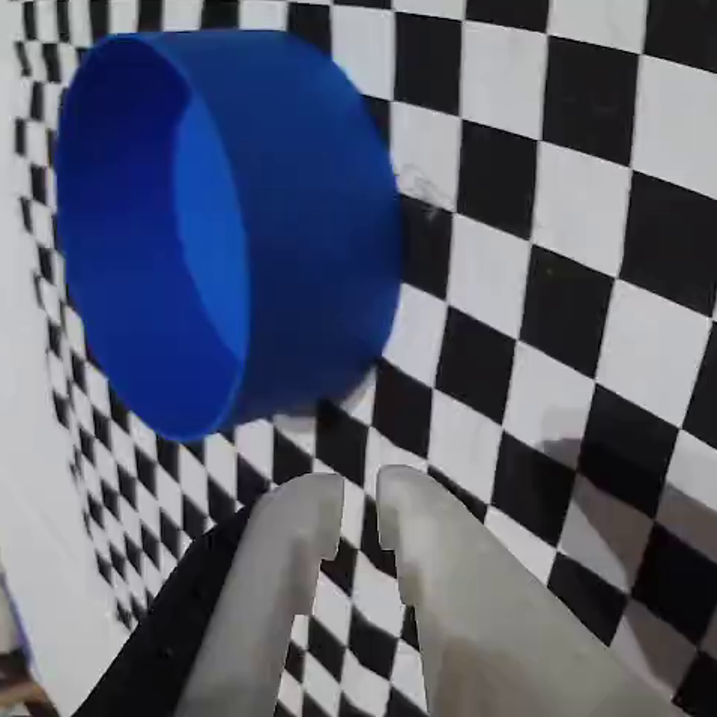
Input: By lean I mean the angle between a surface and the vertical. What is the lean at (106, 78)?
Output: 0°
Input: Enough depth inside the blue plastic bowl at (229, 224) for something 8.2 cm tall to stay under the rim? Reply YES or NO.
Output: NO
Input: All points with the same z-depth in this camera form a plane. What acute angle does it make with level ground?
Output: 53°
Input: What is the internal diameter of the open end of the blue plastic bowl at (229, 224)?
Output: 10.0 cm
